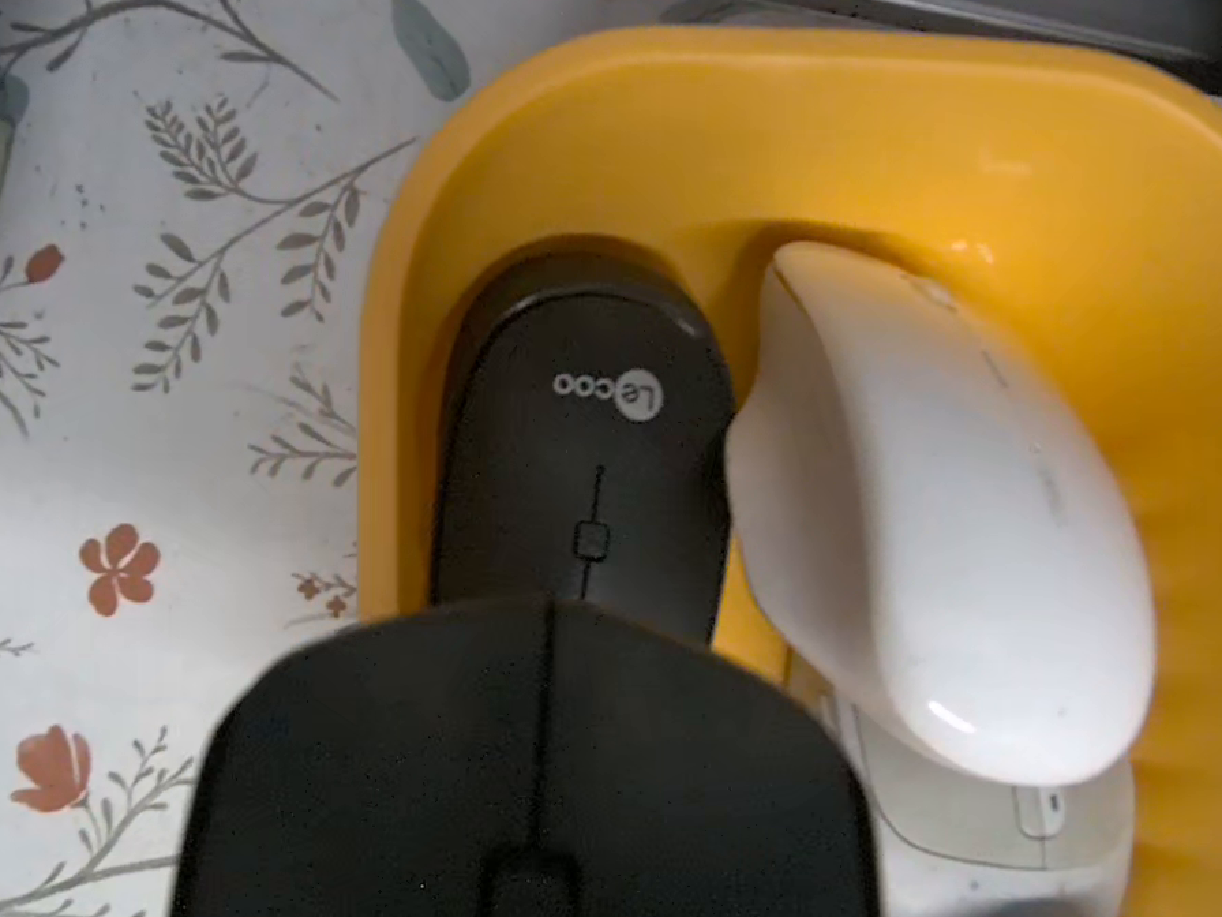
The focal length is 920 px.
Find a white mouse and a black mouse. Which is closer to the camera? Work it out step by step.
White mouse: pixel (937, 535), depth ≈ 14.5 cm
Black mouse: pixel (591, 388), depth ≈ 16.8 cm
Comparison: 14.5 < 16.8
Answer: white mouse
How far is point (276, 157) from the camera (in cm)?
20.1
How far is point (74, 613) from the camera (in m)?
0.188
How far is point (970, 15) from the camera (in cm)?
23.7
